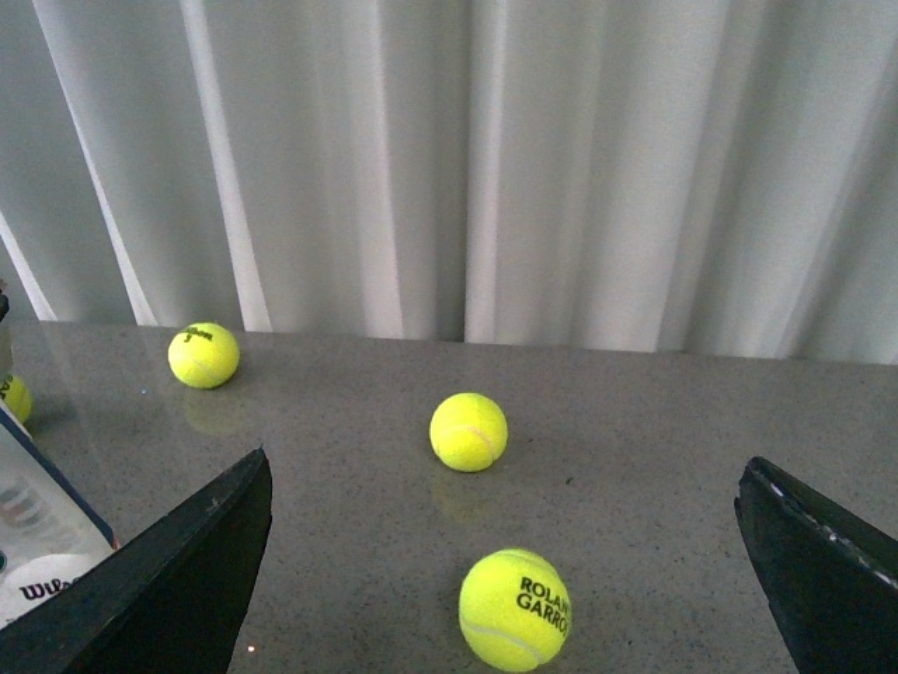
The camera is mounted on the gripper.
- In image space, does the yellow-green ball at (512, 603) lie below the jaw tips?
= yes
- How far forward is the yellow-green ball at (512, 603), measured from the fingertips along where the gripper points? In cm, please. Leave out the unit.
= 12.4
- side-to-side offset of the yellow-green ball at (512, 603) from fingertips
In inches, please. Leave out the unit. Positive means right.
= 1.1
